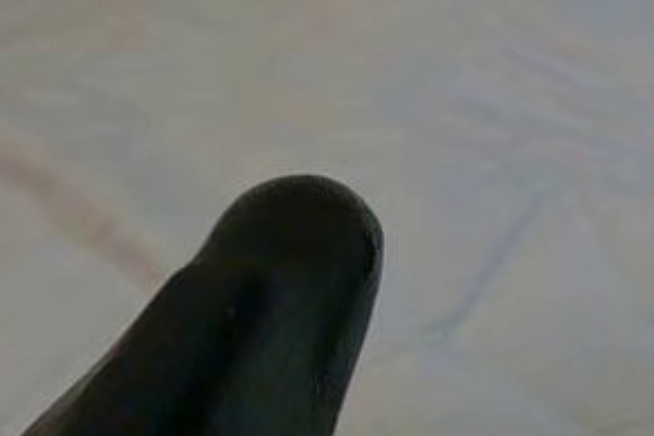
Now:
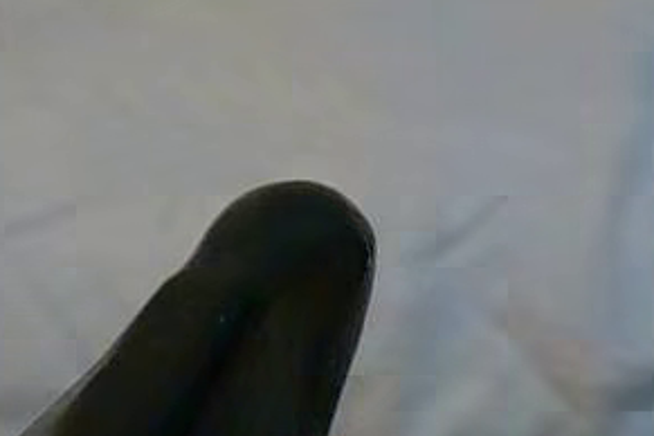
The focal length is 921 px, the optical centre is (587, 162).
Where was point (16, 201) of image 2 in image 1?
[414, 299]
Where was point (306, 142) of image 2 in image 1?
out of view
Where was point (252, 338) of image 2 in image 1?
on the gripper
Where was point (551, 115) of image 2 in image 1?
out of view
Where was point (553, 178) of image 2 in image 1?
out of view
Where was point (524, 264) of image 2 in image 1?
out of view
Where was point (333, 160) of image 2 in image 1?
out of view
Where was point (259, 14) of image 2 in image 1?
out of view
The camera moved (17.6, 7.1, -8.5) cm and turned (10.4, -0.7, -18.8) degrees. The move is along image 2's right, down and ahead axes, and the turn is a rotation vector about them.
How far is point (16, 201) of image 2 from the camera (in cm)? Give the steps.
Same point in image 1: (414, 299)
Lens distortion: small
With the camera's turn undone = (414, 299) rotated by (-10.4, 0.7, 18.8) degrees = (355, 408)
Parallax in x = 355 - 16 = 339 px
Pixels from centre = 355 - 587 = -232 px
Depth = (focal length * move right - pixels from centre * move ahead) / parallax = (921 * 17.6 - (-232) * (-8.5)) / 339 = (16209.6 - 1972) / 339 = 14237.6 / 339 = 42.0 cm
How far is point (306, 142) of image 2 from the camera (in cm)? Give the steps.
Same point in image 1: out of view, so can't triangulate
Depth ~ 44.5 cm
